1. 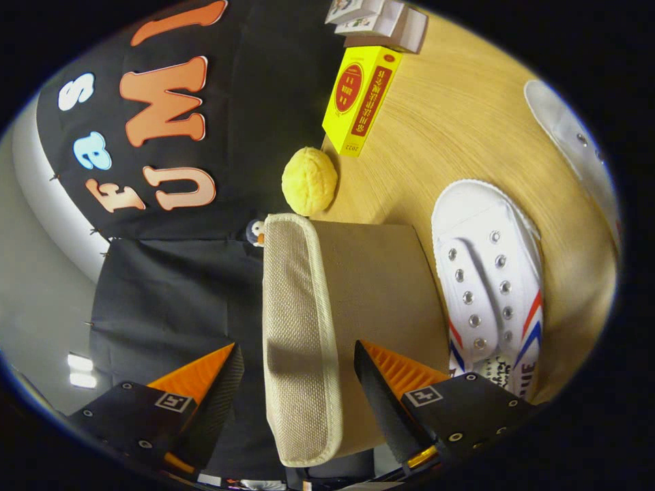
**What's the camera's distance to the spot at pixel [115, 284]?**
83.0 cm

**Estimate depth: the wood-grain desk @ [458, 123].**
16.4 cm

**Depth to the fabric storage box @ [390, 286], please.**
19.7 cm

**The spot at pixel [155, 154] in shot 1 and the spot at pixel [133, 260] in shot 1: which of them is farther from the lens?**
the spot at pixel [133, 260] in shot 1

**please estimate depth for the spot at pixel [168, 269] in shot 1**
100.4 cm

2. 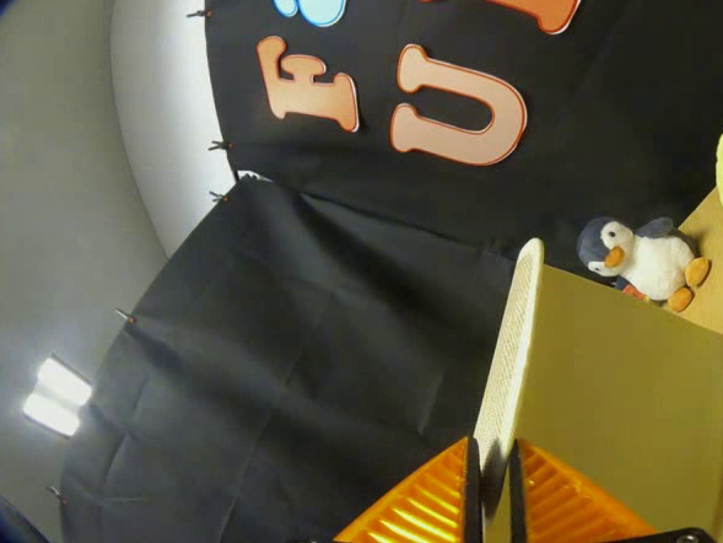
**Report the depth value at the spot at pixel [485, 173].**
92.2 cm

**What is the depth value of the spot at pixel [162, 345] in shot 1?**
75.8 cm

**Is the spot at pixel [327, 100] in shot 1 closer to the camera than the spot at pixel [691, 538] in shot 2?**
no

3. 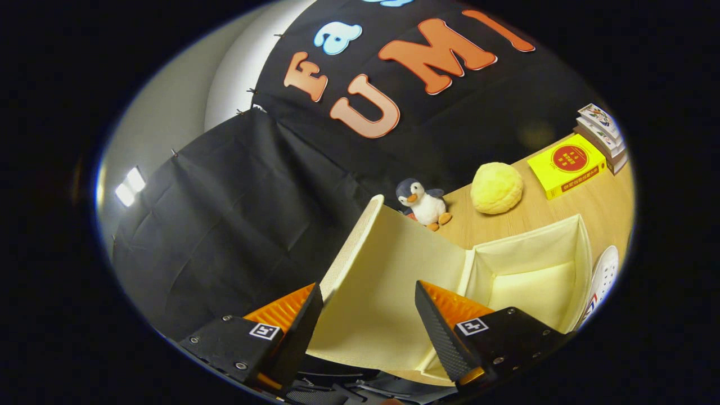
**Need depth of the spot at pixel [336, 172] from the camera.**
106.8 cm

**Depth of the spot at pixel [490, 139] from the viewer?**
56.4 cm

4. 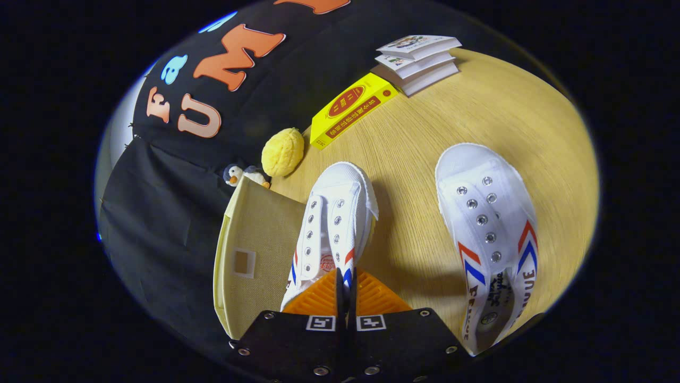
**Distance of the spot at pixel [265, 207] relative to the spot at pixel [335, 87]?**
63.3 cm

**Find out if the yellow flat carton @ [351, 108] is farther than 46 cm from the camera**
no

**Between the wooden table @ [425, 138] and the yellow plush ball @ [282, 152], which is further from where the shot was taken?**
the yellow plush ball

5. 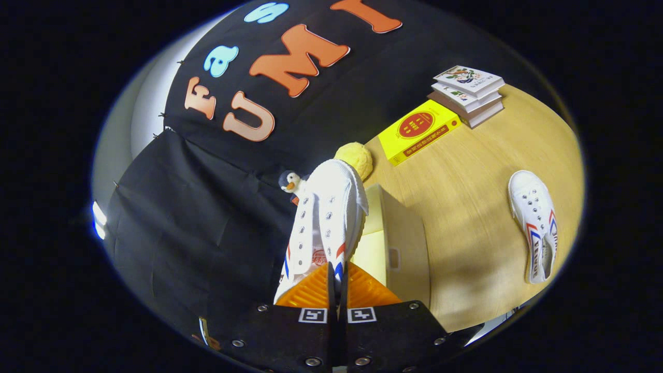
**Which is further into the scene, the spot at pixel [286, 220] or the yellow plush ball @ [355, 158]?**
the spot at pixel [286, 220]

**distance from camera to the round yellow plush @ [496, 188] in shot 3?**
39.0 cm

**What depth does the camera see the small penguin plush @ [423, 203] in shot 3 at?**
62.9 cm

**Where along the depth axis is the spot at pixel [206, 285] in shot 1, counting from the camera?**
102.2 cm

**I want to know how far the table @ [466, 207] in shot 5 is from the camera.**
26.5 cm

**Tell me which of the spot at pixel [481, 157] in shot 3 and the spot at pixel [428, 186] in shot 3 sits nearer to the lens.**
the spot at pixel [481, 157] in shot 3

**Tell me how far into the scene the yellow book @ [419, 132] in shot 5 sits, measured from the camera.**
43.8 cm

